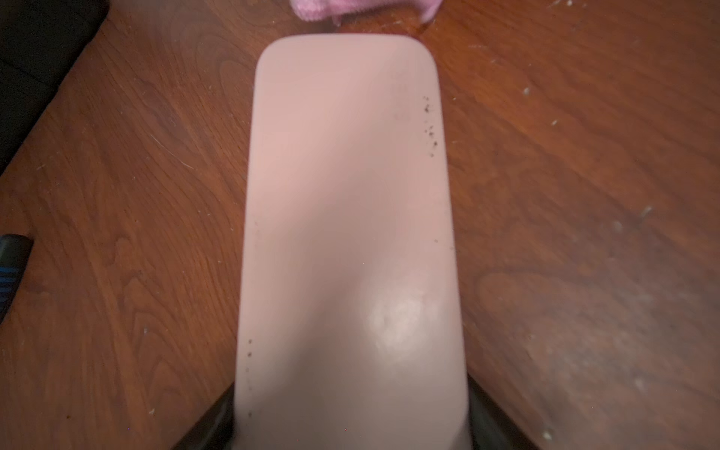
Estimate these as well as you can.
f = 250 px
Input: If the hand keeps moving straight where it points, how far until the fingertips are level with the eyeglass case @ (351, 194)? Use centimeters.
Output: 3.0 centimeters
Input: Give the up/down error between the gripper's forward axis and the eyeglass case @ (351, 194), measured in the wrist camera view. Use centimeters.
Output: up by 5.5 centimeters
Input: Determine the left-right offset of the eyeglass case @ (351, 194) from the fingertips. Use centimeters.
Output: left by 0.2 centimeters
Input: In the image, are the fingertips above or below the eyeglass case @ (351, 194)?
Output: below
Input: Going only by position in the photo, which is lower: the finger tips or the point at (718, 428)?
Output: the point at (718, 428)
